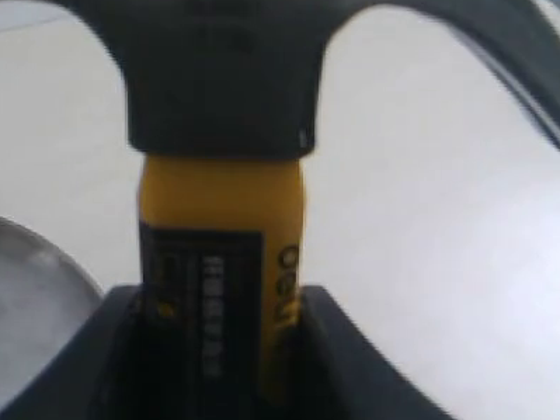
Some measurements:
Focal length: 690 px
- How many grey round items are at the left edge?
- There is one grey round item at the left edge.
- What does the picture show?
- A blurry close-up shows a dark gripper around a black and orange-yellow object with lettering on it, above a pale surface with a grey round item at the left.
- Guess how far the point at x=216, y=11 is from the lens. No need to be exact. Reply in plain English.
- Approximately 8 cm.
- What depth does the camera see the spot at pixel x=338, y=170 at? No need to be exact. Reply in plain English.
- It's about 54 cm away.
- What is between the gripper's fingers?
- A black and orange-yellow object with lettering on it is between the gripper's fingers.
